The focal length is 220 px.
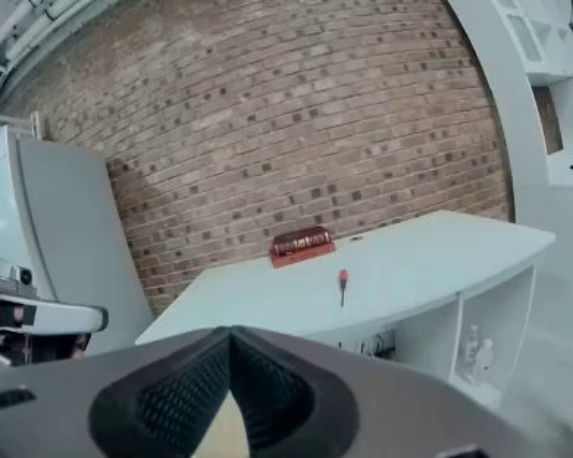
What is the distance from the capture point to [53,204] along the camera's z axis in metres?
0.539

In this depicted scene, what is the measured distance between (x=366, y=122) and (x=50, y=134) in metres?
1.915

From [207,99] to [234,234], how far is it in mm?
679

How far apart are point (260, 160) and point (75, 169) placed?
2.815 feet

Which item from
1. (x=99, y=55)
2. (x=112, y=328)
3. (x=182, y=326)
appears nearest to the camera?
(x=182, y=326)

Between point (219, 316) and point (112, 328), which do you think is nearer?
point (219, 316)

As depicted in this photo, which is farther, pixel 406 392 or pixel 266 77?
pixel 266 77

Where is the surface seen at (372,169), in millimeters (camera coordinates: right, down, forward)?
(405, -269, 1023)

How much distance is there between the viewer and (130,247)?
1.029 meters

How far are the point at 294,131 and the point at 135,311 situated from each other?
117.5cm

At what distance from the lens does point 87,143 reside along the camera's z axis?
905 mm

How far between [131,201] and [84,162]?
1.064 feet

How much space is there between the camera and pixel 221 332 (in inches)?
4.16

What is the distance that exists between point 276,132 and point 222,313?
79.3 centimetres

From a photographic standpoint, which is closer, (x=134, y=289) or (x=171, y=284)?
(x=134, y=289)

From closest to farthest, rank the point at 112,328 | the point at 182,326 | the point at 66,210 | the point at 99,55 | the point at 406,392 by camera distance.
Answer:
the point at 406,392 < the point at 182,326 < the point at 66,210 < the point at 112,328 < the point at 99,55

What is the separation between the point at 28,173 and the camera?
43.2 cm

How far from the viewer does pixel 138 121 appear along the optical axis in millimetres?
914

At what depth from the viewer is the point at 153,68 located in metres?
0.866

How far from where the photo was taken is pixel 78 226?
0.655 metres

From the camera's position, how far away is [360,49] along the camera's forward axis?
0.919 metres

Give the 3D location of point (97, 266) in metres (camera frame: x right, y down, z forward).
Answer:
(-0.793, 0.176, 0.726)

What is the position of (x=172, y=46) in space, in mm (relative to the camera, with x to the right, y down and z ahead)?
(-546, -979, 851)
